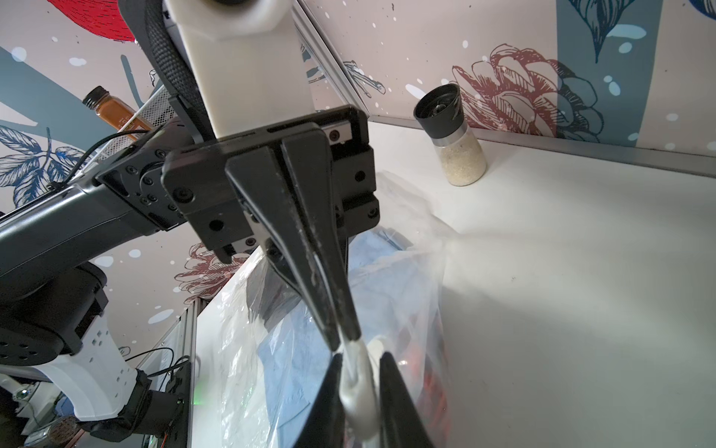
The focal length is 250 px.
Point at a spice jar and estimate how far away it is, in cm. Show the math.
Location: (438, 114)
Endpoints: (432, 90), (467, 184)
Apparent size = sqrt((467 - 432)^2 + (184 - 90)^2) = 100 px
True size ≈ 13.6 cm
Depth = focal length * true size / apparent size = 250 * 13.6 / 100 = 34.0 cm
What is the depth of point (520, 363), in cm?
23.8
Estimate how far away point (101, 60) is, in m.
0.514
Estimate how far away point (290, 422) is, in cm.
32.5
